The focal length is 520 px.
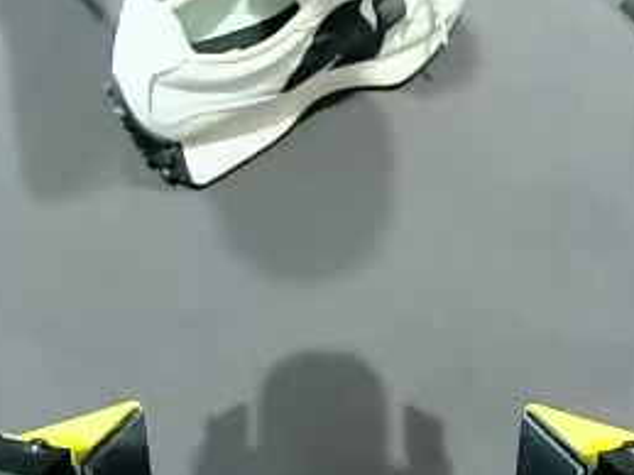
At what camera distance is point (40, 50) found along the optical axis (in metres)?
0.355

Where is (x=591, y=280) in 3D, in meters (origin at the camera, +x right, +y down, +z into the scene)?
(0.182, 0.029, 0.311)

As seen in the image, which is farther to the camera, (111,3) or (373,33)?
(111,3)

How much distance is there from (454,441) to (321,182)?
176mm

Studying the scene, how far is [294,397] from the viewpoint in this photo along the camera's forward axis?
275 mm

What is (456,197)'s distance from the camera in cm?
32.7

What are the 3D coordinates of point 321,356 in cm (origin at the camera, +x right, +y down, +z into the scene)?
(0.2, 6.6, 28.4)

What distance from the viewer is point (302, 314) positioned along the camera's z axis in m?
0.293

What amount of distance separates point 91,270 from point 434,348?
0.685 feet

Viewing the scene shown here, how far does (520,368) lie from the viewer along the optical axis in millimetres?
287

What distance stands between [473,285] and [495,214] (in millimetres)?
53

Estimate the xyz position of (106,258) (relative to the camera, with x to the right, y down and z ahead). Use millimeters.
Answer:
(-128, 13, 297)

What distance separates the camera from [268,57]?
0.263m

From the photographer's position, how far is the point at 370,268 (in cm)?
30.6

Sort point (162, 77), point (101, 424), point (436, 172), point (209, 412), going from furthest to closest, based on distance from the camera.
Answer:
point (436, 172) → point (209, 412) → point (162, 77) → point (101, 424)

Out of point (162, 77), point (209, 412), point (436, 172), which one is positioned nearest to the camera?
point (162, 77)

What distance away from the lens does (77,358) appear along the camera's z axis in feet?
0.896

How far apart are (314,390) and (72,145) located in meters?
0.227

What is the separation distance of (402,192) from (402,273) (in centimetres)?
5.4

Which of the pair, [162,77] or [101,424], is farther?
[162,77]

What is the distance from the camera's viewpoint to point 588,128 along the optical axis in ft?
1.171

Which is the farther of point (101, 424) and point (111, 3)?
point (111, 3)

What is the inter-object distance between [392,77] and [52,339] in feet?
0.921
